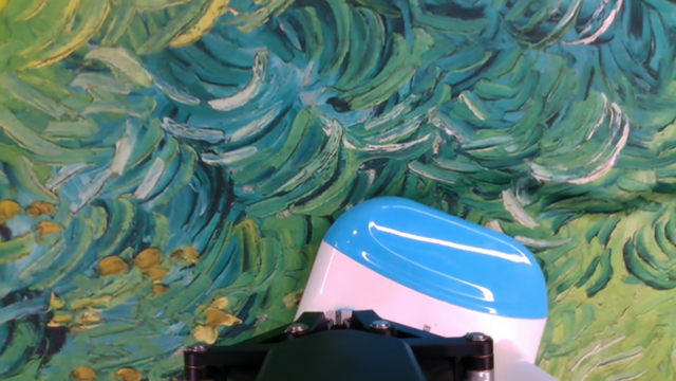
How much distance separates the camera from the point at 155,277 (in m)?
0.289

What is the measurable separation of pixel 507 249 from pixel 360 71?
0.149 m

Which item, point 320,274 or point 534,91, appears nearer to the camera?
point 320,274

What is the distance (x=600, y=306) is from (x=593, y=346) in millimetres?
29

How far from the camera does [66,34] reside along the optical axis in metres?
0.281

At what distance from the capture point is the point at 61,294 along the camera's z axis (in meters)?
0.281

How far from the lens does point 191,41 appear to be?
0.293 meters

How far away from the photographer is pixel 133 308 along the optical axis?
287mm

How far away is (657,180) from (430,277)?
19.6 centimetres

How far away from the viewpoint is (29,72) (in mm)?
277

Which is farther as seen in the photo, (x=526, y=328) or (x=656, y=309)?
(x=656, y=309)

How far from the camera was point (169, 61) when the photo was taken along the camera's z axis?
291mm

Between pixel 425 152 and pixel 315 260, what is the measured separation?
10.3 cm

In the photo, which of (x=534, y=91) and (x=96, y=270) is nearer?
(x=96, y=270)

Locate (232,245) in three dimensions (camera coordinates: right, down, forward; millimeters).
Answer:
(-68, 30, 298)

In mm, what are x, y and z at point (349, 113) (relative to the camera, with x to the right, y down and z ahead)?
(5, -54, 310)

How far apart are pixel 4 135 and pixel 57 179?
0.038 meters

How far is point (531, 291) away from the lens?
30.4 centimetres

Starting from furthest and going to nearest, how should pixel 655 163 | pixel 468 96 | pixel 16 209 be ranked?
1. pixel 655 163
2. pixel 468 96
3. pixel 16 209

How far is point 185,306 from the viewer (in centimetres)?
29.3

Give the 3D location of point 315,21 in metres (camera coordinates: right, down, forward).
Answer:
(-0.017, -0.112, 0.306)

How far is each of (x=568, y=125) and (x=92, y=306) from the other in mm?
332

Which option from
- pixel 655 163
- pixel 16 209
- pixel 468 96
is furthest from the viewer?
pixel 655 163
